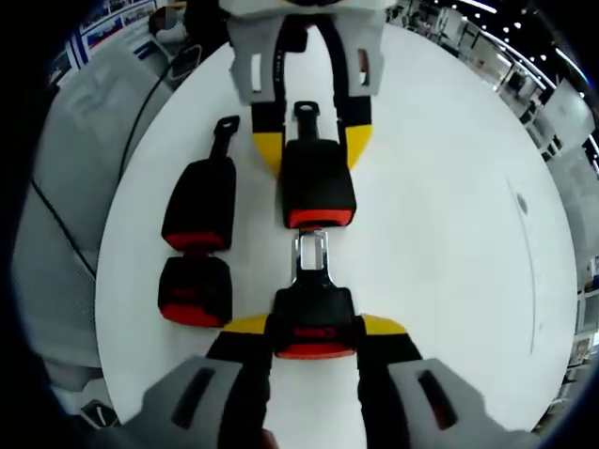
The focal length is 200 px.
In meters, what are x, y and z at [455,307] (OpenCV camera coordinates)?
(0.136, 0.072, 0.123)

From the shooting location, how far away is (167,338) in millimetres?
115

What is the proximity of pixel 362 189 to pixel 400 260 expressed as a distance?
68mm

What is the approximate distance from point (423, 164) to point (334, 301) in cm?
17.2

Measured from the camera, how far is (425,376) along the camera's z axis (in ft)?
0.144

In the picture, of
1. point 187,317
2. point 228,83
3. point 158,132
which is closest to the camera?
point 187,317

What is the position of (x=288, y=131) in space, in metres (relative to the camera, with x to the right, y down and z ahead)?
(-0.012, -0.096, 0.190)

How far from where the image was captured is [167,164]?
17.8 cm

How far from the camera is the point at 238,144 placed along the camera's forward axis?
0.184 meters

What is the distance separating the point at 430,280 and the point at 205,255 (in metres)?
0.176

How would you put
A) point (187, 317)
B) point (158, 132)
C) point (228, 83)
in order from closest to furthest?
point (187, 317) → point (158, 132) → point (228, 83)

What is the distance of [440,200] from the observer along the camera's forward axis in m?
0.162

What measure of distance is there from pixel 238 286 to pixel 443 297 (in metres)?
0.166

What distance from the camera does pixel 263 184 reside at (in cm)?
16.5

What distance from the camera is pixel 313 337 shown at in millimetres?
98

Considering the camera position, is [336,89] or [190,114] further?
[190,114]

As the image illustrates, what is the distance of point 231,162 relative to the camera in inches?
6.00

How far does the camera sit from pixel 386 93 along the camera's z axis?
233mm

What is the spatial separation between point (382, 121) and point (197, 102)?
0.255 meters

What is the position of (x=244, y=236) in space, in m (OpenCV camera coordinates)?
(-0.042, 0.009, 0.148)

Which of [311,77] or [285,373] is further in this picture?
[311,77]

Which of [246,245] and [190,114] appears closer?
[246,245]

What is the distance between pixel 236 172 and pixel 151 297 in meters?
0.136
